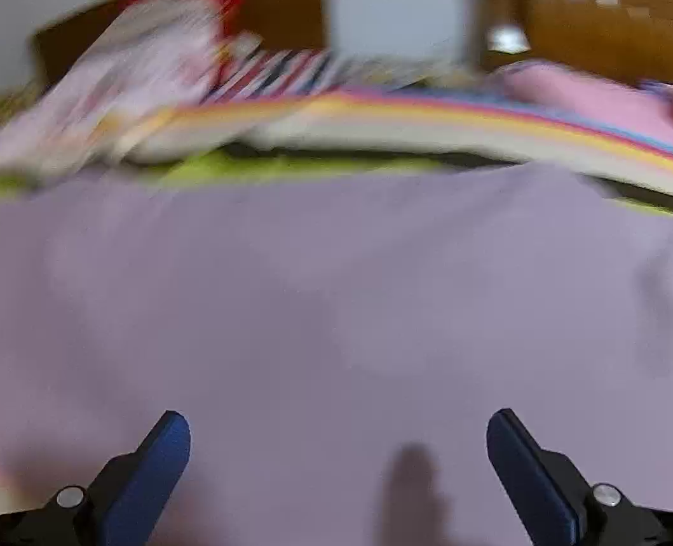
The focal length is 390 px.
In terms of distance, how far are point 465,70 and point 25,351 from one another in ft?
4.61

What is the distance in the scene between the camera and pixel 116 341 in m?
0.17

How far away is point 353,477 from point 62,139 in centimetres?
55.0

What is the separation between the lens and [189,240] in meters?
0.23

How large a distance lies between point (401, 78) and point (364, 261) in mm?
1148

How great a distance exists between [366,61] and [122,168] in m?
1.30

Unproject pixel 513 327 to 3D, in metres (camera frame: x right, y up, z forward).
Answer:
(0.087, -0.025, 0.178)

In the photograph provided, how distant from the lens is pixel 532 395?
15.0 centimetres

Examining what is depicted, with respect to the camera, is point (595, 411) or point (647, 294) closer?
point (595, 411)

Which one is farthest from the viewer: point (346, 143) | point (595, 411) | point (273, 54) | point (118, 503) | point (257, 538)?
point (273, 54)

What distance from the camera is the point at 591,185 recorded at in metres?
0.26

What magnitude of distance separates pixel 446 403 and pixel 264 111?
37.0 centimetres

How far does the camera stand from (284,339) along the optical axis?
176 mm

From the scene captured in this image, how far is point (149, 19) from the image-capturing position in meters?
1.02

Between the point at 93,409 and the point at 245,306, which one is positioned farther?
the point at 245,306

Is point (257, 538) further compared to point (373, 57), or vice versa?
point (373, 57)

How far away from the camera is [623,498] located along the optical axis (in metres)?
0.06

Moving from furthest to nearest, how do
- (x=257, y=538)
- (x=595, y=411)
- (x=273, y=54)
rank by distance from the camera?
(x=273, y=54)
(x=595, y=411)
(x=257, y=538)

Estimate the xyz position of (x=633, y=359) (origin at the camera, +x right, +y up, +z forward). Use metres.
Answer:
(0.154, -0.040, 0.158)

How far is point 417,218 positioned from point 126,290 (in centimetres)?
17.9

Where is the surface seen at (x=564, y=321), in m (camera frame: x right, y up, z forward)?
(0.119, -0.023, 0.179)

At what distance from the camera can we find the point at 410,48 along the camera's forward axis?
1428 millimetres

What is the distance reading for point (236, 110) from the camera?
422 millimetres
